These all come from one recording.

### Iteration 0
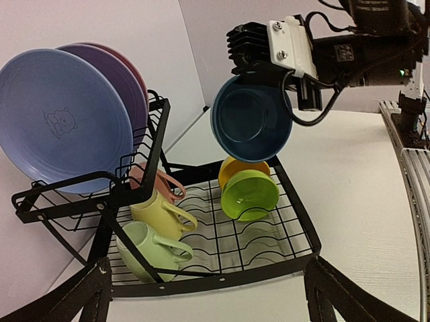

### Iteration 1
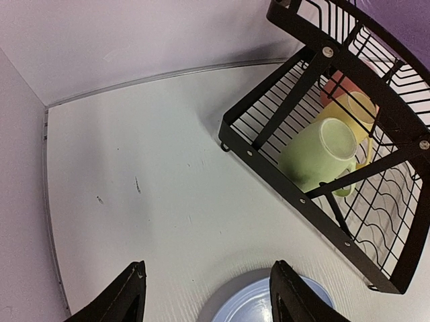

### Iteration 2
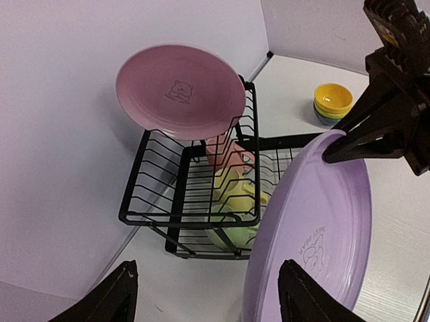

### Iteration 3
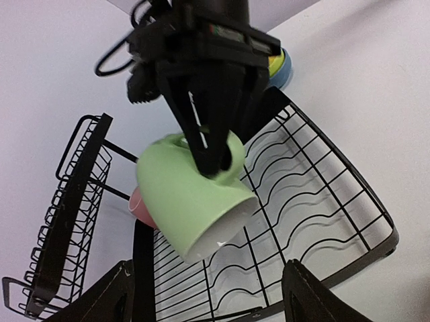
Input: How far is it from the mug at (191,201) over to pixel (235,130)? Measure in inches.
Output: 2.4 inches
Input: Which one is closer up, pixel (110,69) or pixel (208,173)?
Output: Pixel (208,173)
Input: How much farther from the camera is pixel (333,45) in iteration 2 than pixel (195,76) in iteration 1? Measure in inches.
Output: 11.2 inches
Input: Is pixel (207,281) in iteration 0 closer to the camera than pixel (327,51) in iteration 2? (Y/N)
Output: Y
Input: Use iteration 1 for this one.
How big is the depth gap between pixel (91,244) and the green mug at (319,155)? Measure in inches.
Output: 1.7 inches
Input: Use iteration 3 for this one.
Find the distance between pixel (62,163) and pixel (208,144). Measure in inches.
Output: 13.0 inches
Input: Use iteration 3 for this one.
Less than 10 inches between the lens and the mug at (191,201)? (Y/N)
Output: Y
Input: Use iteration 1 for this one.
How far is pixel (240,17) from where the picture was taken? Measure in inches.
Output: 13.5 inches
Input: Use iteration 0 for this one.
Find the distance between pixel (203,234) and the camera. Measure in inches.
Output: 17.2 inches
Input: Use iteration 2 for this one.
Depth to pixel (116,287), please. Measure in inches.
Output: 2.7 inches
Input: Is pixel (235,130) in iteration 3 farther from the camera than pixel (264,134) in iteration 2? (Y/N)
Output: N
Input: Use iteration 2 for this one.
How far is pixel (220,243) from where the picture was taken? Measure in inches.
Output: 16.5 inches
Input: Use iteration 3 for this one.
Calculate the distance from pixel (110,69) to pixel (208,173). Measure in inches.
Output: 22.6 inches
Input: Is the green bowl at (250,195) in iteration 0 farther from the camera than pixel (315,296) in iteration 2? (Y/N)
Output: Y
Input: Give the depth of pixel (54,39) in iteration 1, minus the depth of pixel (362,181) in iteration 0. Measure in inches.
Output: -7.6 inches
